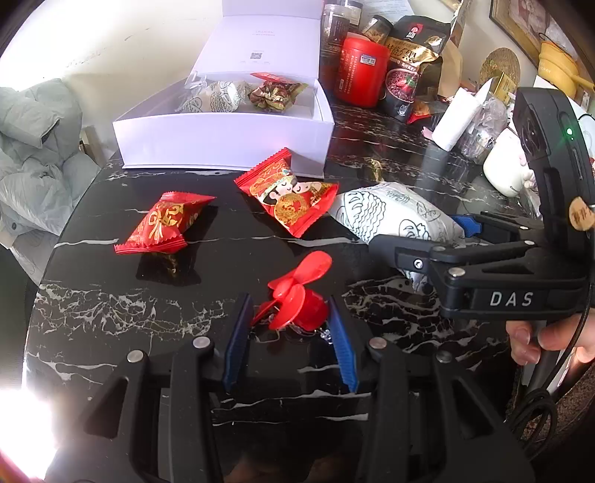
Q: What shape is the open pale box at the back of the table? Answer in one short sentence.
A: The box is rectangular.
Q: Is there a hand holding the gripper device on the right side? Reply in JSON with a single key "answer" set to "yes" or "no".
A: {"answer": "yes"}
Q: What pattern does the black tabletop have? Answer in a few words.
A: White marble-like veins
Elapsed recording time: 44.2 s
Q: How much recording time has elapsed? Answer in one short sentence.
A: The elapsed recording time is 44.2 s.
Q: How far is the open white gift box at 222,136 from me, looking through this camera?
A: 0.182 m
